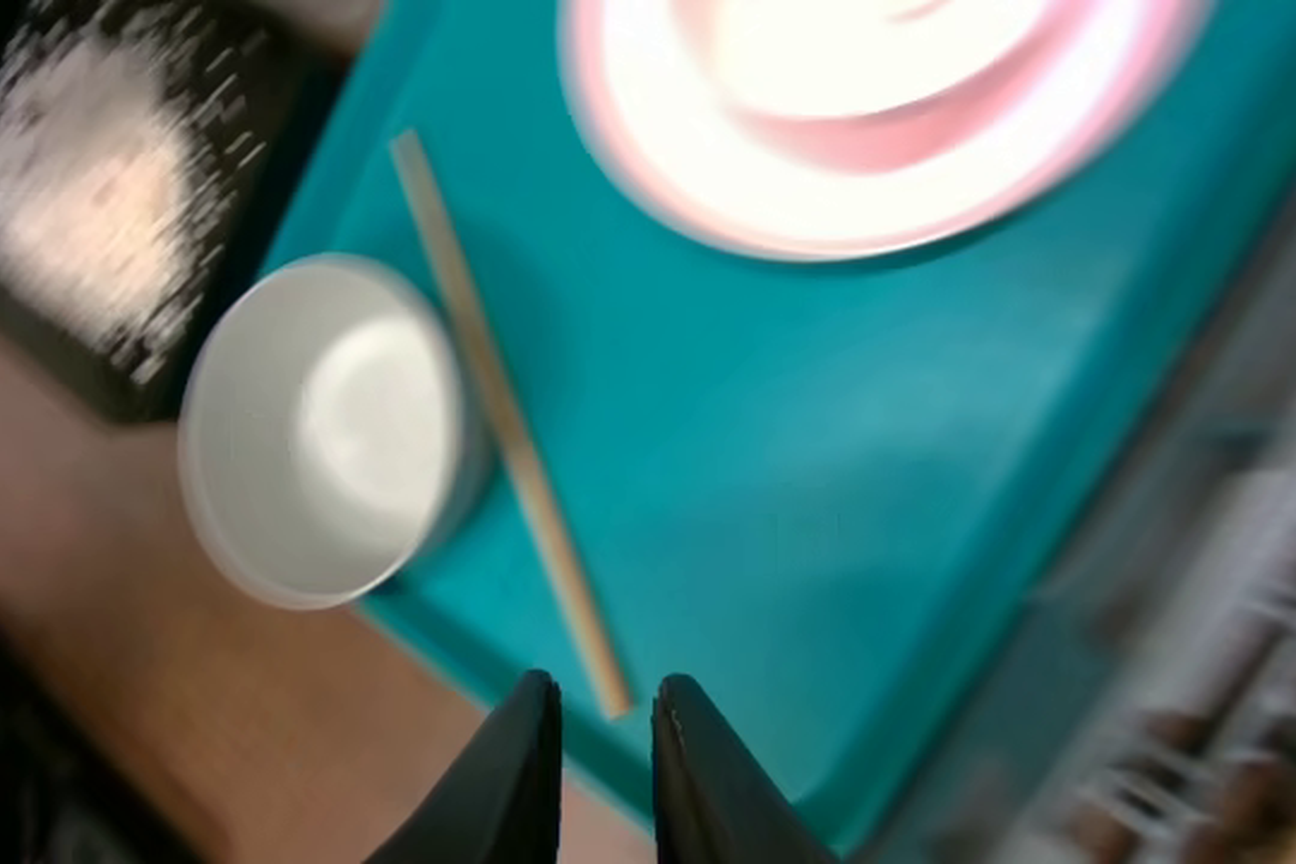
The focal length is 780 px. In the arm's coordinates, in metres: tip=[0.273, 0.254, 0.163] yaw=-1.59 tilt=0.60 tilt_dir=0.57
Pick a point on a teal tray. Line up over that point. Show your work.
Teal tray: at (831, 430)
Going straight down, the gripper lands at: (789, 568)
Offset right in the image ≈ 0.013 m
Offset up in the image ≈ 0.044 m
Image right, in the arm's axes = (cos(yaw), sin(yaw)) = (cos(-1.59), sin(-1.59)) = (-0.019, -1.000)
Image up, in the arm's axes = (-sin(yaw), cos(yaw)) = (1.000, -0.019)
Move = offset right × image right + offset up × image up = 0.013 × (-0.019, -1.000) + 0.044 × (1.000, -0.019) = (0.044, -0.014) m
New position = tip + move = (0.273, 0.254) + (0.044, -0.014) = (0.317, 0.240) m
Distance to move = √(0.044² + (-0.014)²) = 0.046 m
Already lined up (within 0.02 m)? 0.046 ≥ 0.02, so no
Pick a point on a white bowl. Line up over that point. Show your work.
White bowl: at (330, 440)
Going straight down, the gripper lands at: (789, 568)
Offset right in the image ≈ -0.186 m
Offset up in the image ≈ 0.042 m
Image right, in the arm's axes = (cos(yaw), sin(yaw)) = (cos(-1.59), sin(-1.59)) = (-0.019, -1.000)
Image up, in the arm's axes = (-sin(yaw), cos(yaw)) = (1.000, -0.019)
Move = offset right × image right + offset up × image up = -0.186 × (-0.019, -1.000) + 0.042 × (1.000, -0.019) = (0.046, 0.185) m
New position = tip + move = (0.273, 0.254) + (0.046, 0.185) = (0.319, 0.439) m
Distance to move = √(0.046² + 0.185²) = 0.191 m
Already lined up (within 0.02 m)? 0.191 ≥ 0.02, so no
